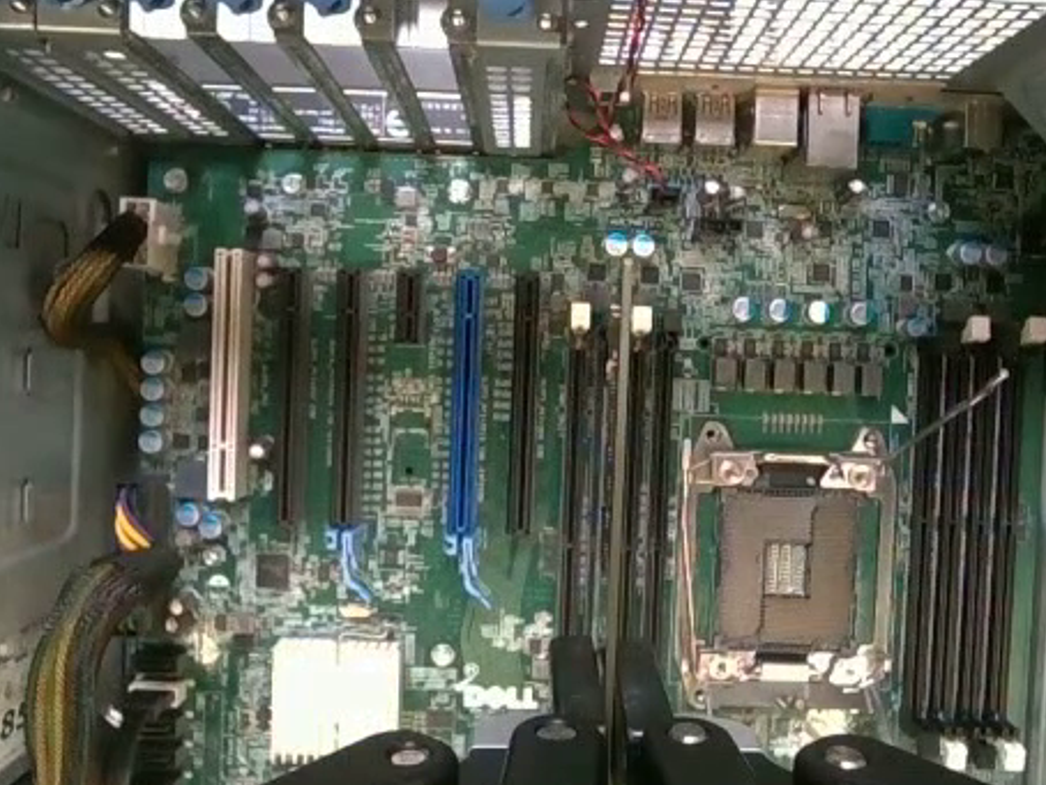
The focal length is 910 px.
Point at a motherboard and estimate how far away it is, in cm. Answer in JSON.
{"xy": [471, 406], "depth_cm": 31.3}
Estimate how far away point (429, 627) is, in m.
0.32
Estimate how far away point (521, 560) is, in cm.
32.4
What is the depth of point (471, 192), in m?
0.32
